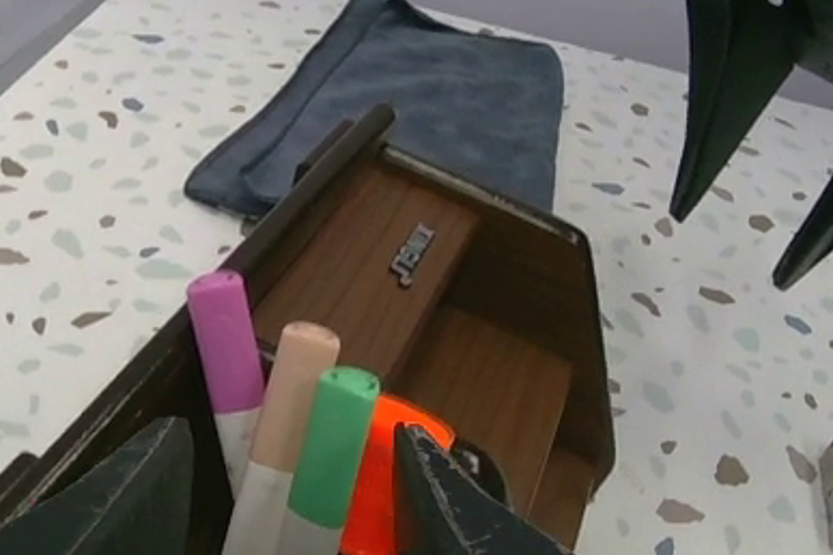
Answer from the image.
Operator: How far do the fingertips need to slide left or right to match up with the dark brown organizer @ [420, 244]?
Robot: right: 3 cm
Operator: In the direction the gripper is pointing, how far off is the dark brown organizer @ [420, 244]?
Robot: 10 cm
